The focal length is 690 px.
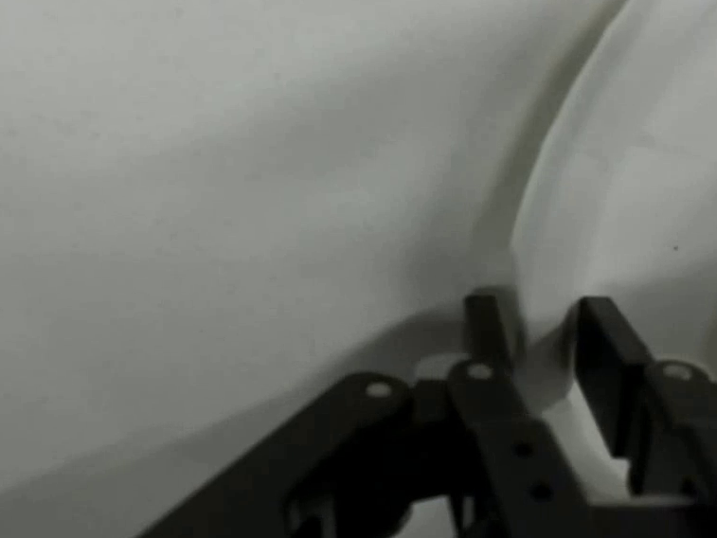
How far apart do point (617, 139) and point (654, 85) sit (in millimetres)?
13

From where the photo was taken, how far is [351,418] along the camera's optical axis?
0.112 m

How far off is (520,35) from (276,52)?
1.90 inches

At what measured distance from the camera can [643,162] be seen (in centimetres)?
14.6

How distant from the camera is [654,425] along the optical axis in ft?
0.375

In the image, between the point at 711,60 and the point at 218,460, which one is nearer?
the point at 711,60

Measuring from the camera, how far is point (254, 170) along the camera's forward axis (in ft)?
0.470

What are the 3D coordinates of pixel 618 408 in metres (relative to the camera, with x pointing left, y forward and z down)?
(-0.052, 0.135, 0.028)

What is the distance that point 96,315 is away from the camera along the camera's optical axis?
0.155 meters

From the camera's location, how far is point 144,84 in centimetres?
13.2

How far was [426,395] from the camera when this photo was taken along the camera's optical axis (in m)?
0.129

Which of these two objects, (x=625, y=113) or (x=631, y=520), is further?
(x=625, y=113)

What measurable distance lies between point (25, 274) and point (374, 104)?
79 mm

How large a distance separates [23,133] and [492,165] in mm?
93

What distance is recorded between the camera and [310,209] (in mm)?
150

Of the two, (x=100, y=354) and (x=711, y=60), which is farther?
(x=100, y=354)

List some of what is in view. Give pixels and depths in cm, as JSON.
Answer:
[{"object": "white plate", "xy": [562, 185], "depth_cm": 14.4}]

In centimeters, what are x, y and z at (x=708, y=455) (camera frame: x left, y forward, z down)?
(-4.8, 9.3, 2.6)
